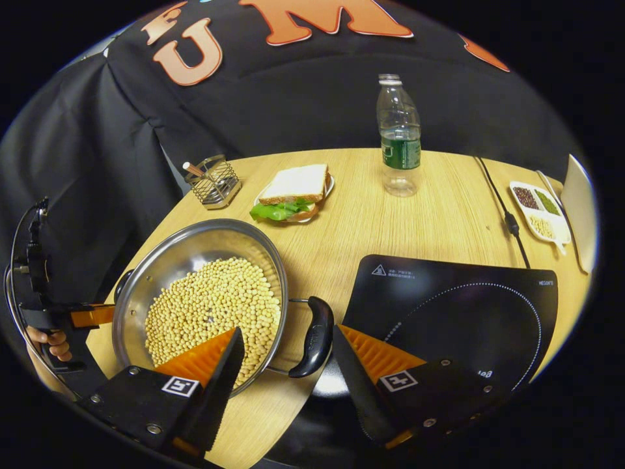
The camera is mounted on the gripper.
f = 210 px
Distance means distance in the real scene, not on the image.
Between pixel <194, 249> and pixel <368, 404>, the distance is 30.5cm.
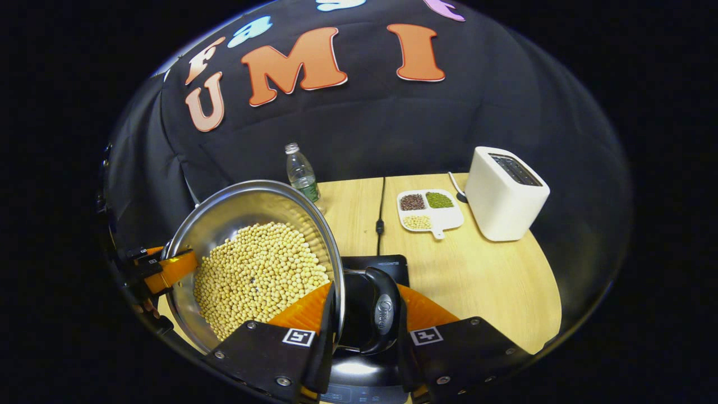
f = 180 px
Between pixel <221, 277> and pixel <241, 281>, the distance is 3.8cm.
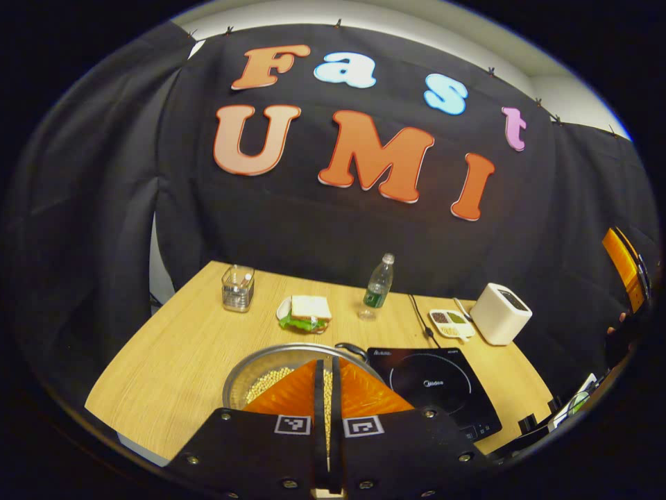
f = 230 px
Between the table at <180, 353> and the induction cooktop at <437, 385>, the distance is 50.3cm.
